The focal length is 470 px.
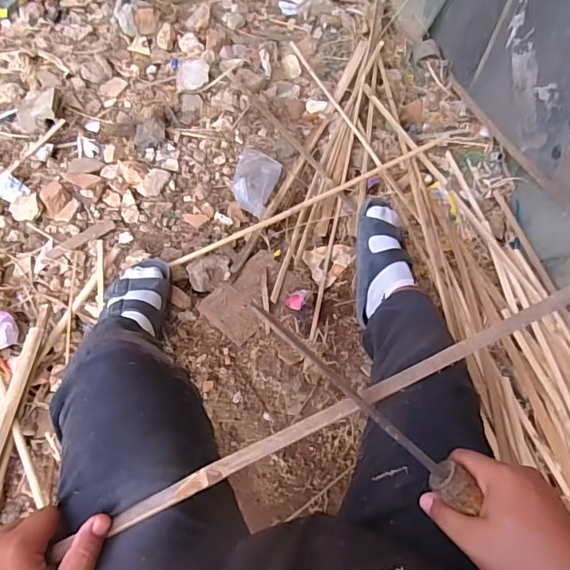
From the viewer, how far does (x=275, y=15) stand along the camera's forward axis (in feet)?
5.293

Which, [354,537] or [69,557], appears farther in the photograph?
[354,537]

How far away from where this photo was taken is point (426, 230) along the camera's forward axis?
3.206 feet

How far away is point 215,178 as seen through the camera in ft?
3.831

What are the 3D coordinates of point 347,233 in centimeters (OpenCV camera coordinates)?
(13.7, -11.3, 104.7)

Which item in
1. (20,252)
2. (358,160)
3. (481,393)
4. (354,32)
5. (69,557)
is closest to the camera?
(69,557)

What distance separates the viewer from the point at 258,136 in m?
1.261

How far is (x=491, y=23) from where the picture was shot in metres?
1.145

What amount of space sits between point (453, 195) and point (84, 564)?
98.1cm

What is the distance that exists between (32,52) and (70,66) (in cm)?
15.5

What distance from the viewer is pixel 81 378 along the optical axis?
457 millimetres

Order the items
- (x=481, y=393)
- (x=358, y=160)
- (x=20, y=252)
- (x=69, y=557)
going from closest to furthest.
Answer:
(x=69, y=557) → (x=481, y=393) → (x=20, y=252) → (x=358, y=160)

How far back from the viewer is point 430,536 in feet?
1.473

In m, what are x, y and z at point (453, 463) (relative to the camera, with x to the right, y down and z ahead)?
(0.139, 0.147, 0.390)

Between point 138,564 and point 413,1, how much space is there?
60.92 inches

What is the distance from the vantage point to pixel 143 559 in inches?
14.45

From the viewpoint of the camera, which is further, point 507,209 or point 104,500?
point 507,209

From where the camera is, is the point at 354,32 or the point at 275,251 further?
the point at 354,32

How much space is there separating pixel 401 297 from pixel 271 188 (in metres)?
0.470

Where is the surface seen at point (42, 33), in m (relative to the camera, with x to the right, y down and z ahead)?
(-0.778, -0.807, 1.499)

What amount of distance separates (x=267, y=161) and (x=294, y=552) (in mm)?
966

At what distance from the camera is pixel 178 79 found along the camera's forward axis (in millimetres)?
1332

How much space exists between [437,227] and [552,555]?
0.748m
